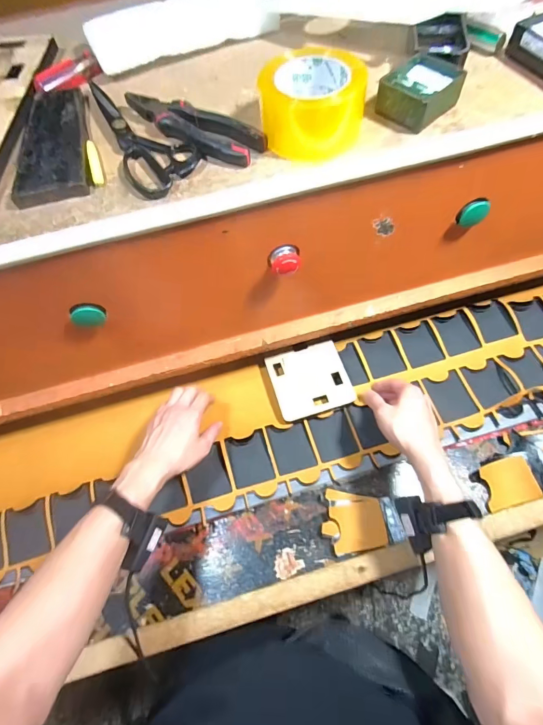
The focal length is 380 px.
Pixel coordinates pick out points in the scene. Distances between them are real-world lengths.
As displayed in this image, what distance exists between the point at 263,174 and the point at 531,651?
0.533 m

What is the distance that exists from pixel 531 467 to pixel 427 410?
236mm

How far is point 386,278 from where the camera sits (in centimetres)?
59.4

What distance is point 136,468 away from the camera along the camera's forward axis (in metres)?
0.494

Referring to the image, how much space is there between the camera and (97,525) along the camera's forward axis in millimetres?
418

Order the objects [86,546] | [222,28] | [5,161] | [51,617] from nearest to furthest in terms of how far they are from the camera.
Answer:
[51,617]
[86,546]
[5,161]
[222,28]

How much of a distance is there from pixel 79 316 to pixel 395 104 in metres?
0.442

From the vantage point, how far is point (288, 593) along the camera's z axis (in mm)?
533

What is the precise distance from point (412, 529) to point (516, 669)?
16.6cm

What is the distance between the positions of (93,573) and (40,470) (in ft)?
1.352

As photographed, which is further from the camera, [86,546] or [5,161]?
[5,161]

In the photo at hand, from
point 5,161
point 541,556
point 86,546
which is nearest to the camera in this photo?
point 86,546

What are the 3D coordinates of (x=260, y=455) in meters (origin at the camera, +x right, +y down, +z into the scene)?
(-0.018, 0.155, 0.637)

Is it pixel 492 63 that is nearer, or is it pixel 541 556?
pixel 492 63

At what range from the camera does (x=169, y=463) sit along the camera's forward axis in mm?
519

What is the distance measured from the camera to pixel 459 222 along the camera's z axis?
0.524 meters

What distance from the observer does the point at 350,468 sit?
0.612 meters

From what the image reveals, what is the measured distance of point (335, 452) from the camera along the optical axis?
0.627 m

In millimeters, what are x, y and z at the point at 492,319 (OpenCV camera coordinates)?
(416, -81, 721)

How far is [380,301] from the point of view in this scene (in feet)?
2.061

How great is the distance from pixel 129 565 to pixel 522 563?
1474 mm

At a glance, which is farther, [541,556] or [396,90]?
[541,556]

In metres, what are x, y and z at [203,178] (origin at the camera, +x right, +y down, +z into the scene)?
(-0.075, -0.202, 0.421)
